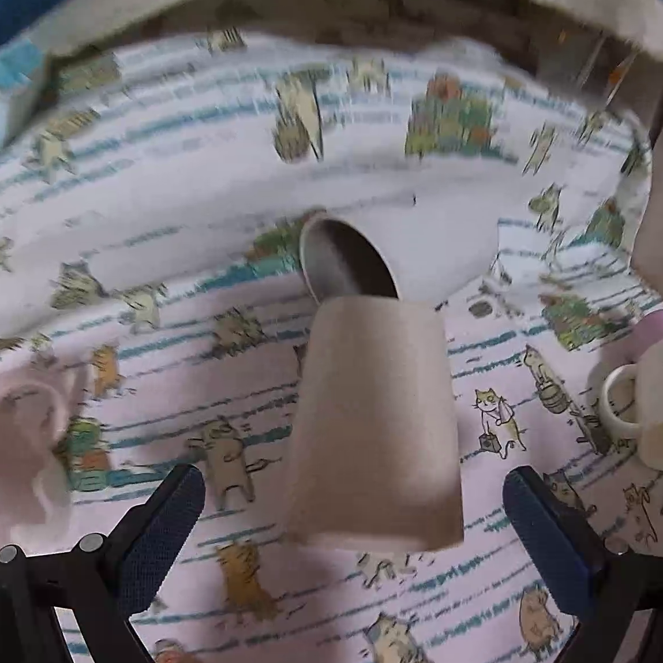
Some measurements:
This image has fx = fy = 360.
Side to side, the width of the beige cup at pixel x=374, y=446 is about 2.5 inches.
In camera coordinates, the beige cup at pixel x=374, y=446 has a depth of 4.6 inches.
